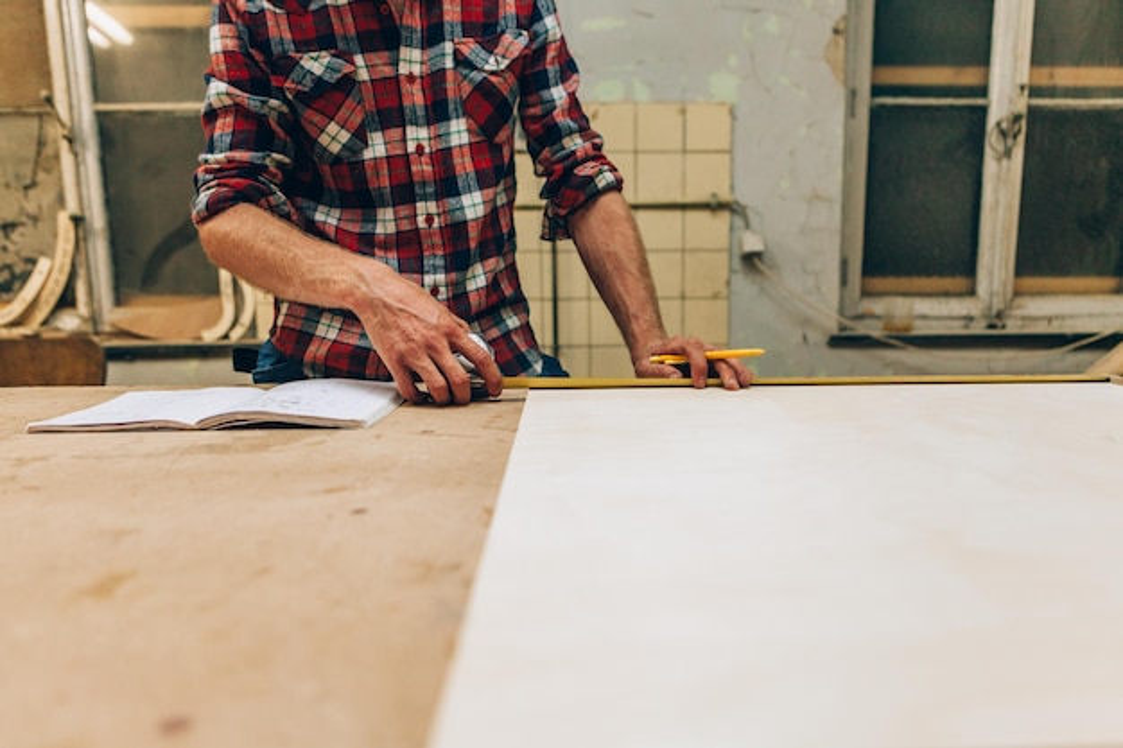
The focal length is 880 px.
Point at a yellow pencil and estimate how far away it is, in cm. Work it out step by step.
Pixel: (709, 356)
Endpoints: (650, 359), (763, 350)
Size in pixels = √((763 - 650)² + (359 - 350)²) = 113 px
Physical size ≈ 15.1 cm
Distance = focal length × physical size / size in pixels = 880 × 15.1 / 113 = 117.6 cm
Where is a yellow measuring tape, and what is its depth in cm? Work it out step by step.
Pixel: (809, 381)
Endpoints: (503, 381), (1105, 381)
Size in pixels = 1105 - 503 = 602 px
Physical size ≈ 80.6 cm
Distance = focal length × physical size / size in pixels = 880 × 80.6 / 602 = 117.8 cm
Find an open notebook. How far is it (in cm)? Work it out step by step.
Pixel: (235, 408)
Endpoints: (27, 426), (400, 397)
Size in pixels = √((400 - 27)² + (426 - 397)²) = 374 px
Physical size ≈ 41.8 cm
Distance = focal length × physical size / size in pixels = 880 × 41.8 / 374 = 98.4 cm
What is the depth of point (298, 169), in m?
1.35
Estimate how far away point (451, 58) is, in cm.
131.4
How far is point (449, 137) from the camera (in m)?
1.34
